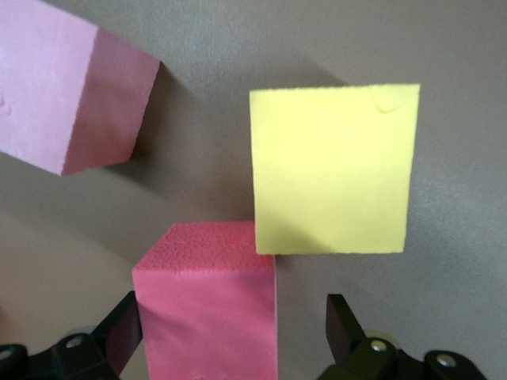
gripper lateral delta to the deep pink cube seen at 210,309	Left by 1.0 centimeters.
